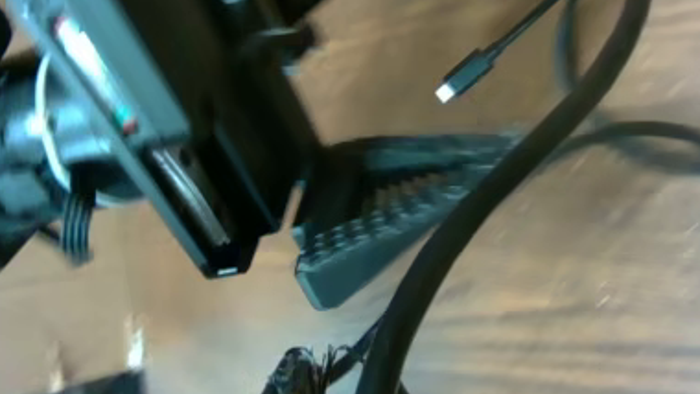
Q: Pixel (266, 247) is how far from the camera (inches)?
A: 21.3
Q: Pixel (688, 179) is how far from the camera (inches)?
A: 9.6
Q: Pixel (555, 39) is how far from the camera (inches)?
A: 11.0
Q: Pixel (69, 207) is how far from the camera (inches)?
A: 7.1
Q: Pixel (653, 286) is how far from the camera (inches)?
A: 10.3
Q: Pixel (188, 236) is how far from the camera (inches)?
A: 6.8
